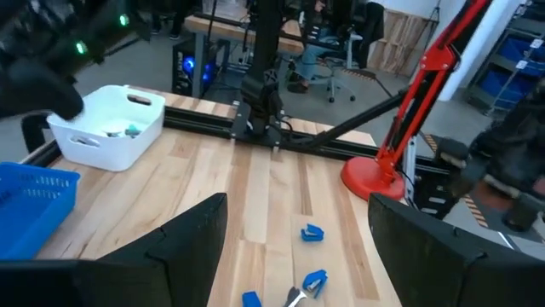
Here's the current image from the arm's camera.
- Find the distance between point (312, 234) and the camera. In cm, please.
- Roughly 47.1cm
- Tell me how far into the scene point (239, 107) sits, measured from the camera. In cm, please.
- Roughly 78.2cm
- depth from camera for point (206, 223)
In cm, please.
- Roughly 8.0cm
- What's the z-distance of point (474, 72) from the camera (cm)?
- Roughly 443.2cm
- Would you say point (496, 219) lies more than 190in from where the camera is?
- No
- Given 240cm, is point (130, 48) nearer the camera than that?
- No
